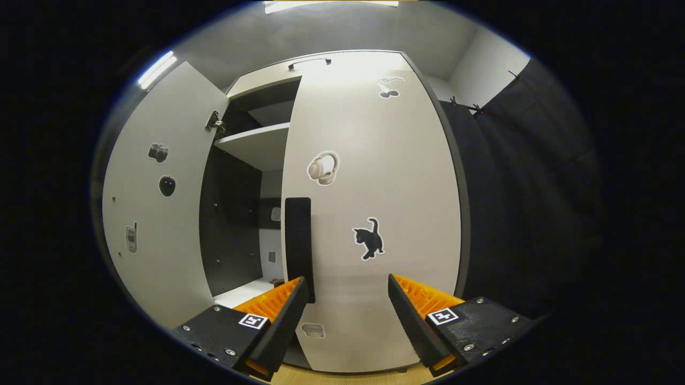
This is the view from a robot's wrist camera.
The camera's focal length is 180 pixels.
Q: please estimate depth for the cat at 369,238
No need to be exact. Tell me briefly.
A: Maybe 21 cm.
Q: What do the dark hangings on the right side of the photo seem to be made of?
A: Dark fabric, by appearance.
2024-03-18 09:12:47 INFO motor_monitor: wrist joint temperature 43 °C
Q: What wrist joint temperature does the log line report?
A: The log line reports a wrist joint temperature of 43 °C.
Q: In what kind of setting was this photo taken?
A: It was taken indoors, in front of a tall cabinet under bright ceiling lights.
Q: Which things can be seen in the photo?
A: The photo shows a pale cabinet with one door open, several stickers on its doors, a shelf, ceiling lights, dark curtain-like material and two gripper fingers.
